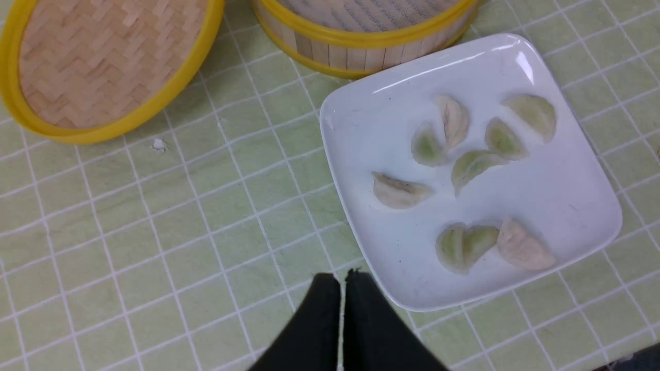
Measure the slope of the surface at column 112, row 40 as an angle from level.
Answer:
13 deg
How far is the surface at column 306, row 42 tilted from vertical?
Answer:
3 deg
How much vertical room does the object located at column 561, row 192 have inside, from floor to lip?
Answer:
1.7 centimeters
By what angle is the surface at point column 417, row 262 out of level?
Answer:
2 deg
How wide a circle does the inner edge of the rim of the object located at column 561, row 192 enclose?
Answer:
26.4 centimeters
